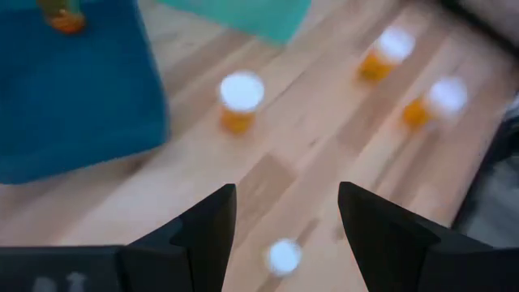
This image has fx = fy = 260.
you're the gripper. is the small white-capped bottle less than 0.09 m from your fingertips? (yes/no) no
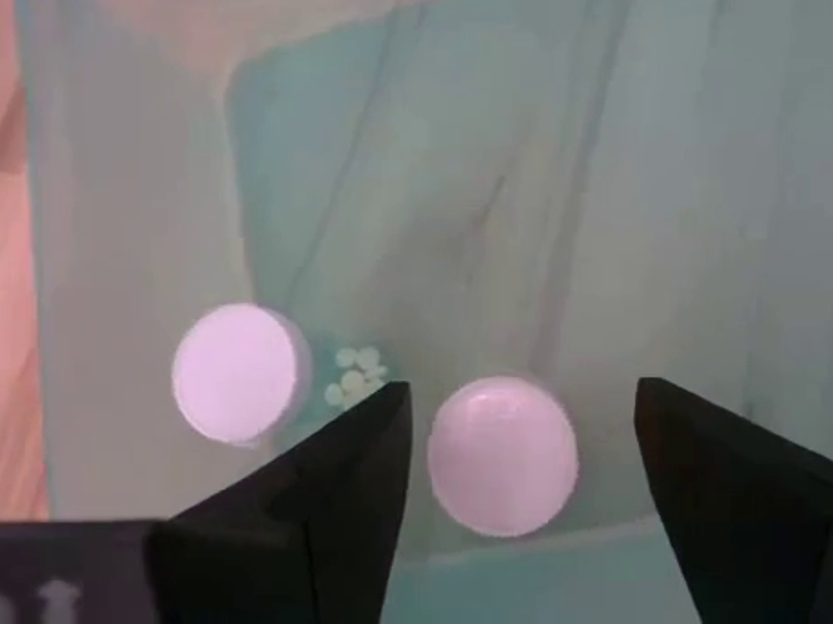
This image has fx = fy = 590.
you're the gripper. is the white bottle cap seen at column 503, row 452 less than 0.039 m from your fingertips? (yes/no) yes
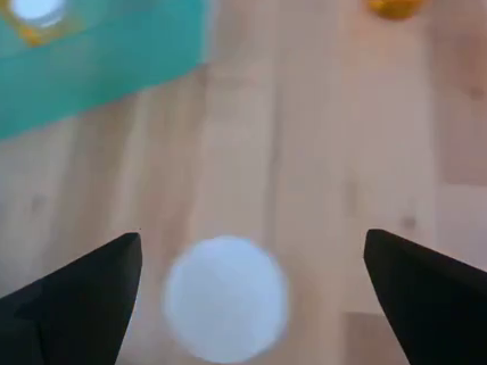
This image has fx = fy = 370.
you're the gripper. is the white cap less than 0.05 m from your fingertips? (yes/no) yes
